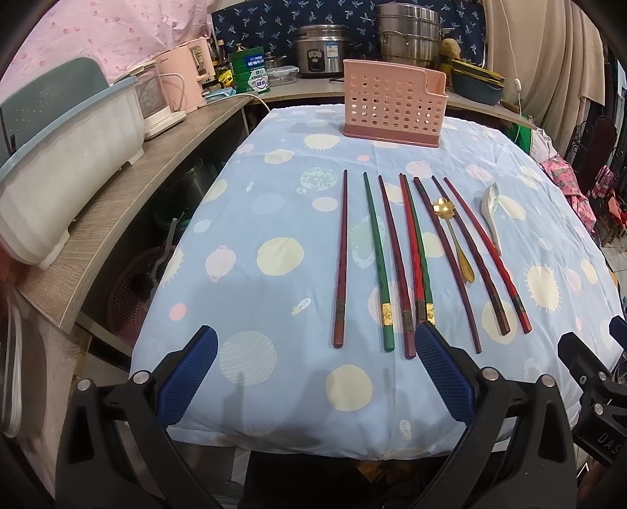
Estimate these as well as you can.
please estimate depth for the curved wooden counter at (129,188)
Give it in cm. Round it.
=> That's 29 centimetres.
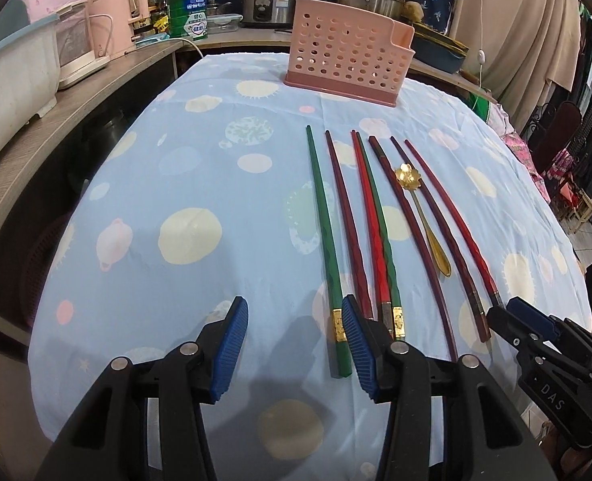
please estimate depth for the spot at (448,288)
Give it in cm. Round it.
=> That's 16 centimetres.
